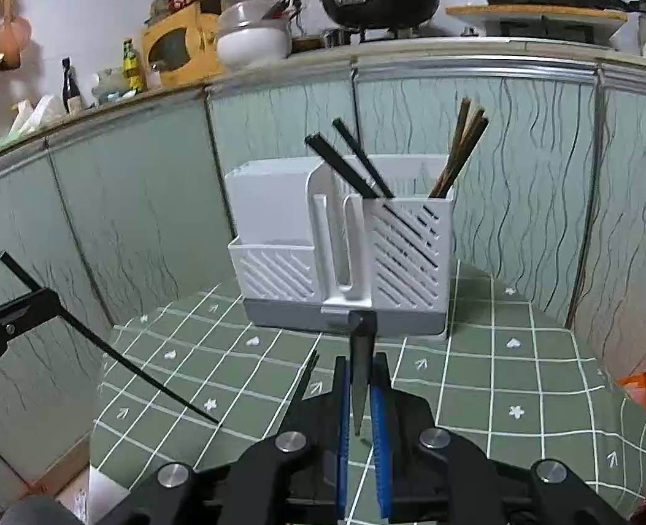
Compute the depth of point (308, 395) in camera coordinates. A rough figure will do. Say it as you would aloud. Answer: three hundred fifty-one millimetres
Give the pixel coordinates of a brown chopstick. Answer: (308, 374)
